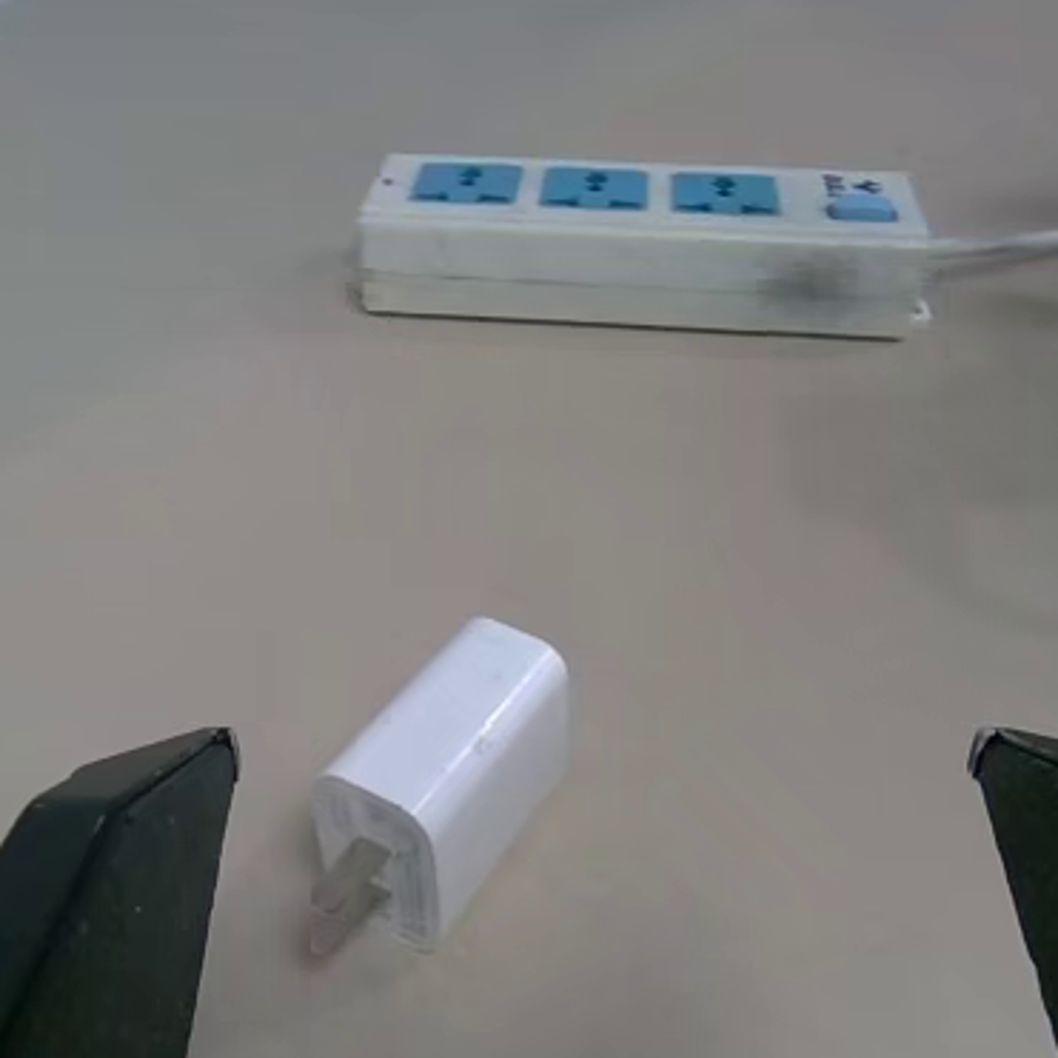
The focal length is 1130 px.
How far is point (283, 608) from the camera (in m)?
0.25
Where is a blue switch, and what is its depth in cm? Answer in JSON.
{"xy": [851, 206], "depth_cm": 33.4}
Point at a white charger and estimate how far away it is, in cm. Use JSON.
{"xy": [440, 785], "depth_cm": 17.9}
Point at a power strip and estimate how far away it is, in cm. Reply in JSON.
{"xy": [628, 243], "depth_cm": 33.6}
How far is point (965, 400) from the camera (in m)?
0.32
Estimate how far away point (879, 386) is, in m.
0.32
